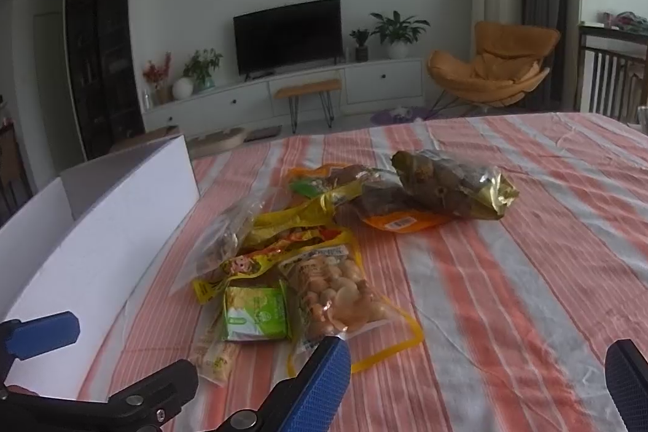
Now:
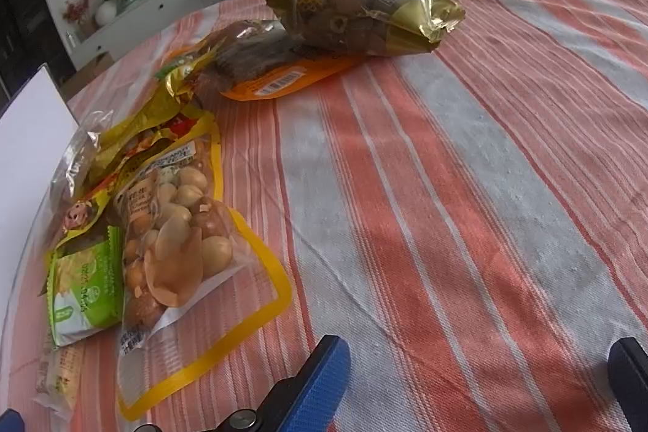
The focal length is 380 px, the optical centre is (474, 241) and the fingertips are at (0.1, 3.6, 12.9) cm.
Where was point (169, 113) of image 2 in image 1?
[318, 221]
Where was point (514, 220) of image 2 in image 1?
[540, 318]
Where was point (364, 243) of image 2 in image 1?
[460, 321]
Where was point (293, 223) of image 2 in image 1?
[417, 306]
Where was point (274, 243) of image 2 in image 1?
[405, 315]
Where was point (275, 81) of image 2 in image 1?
[397, 221]
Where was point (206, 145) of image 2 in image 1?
[351, 250]
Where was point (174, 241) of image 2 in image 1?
[349, 299]
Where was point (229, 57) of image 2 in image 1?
[361, 195]
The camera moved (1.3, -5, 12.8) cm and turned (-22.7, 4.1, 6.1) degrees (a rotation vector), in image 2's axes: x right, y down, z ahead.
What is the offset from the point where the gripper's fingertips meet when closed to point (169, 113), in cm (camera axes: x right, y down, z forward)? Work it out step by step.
In image 1: (318, 221)
Lens distortion: too large to triangulate
Depth by eye ≈ 17.1 cm
Right of the camera ≈ -19.2 cm
Down from the camera ≈ -8.1 cm
Offset = (right, down, depth) − fingertips = (-19.2, -8.1, 17.1) − (0.1, 3.6, 12.9) = (-19.3, -11.7, 4.2) cm
Would the fingertips close on that exact spot? no
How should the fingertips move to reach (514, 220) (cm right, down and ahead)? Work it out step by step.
In image 1: (540, 318)
Lens distortion: small
With the camera's turn undone = (540, 318) rotated by (22.7, -4.1, -6.1) degrees = (512, 160)
Shift in y = 160 − 220 = -60 px
Pixels from centre = 160 − 241 = -81 px
Depth = (focal length × move down − pixels from centre × move ahead) ÷ shift = (380 × (-5) − (-81) × 12.8) ÷ (-60) = (-1900 − (-1036.8)) ÷ (-60) = -863.2 ÷ (-60) = 14.4 cm
Right of the camera = (x − centre x) × depth ÷ focal length = (514 − 474) × 14.4 ÷ 380 = 1.5 cm
Down from the camera = (y − centre y) × depth ÷ focal length = (220 − 241) × 14.4 ÷ 380 = -0.8 cm
Offset = (right, down, depth) − fingertips = (1.5, -0.8, 14.4) − (0.1, 3.6, 12.9) = (1.4, -4.4, 1.5) cm
Would the fingertips close on that exact spot? no
